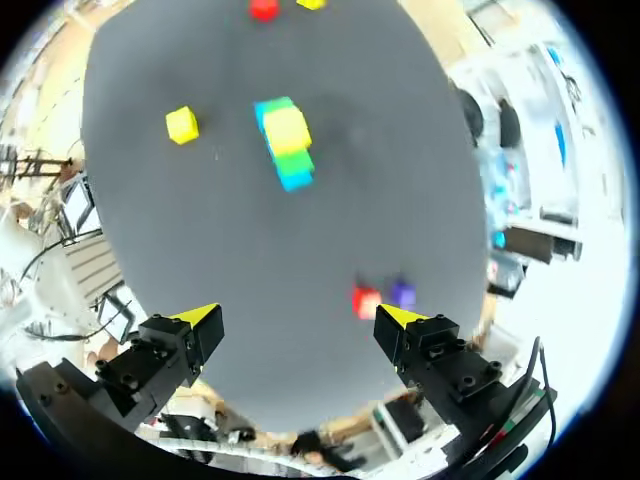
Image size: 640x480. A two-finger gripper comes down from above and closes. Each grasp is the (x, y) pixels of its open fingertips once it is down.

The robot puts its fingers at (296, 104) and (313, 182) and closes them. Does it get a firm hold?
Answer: Yes

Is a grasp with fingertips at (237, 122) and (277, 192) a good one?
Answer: No

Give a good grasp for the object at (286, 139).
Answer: [[260, 156], [312, 136]]

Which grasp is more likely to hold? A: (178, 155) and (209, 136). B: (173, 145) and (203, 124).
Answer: B

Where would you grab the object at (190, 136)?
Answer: [[167, 135], [204, 120]]

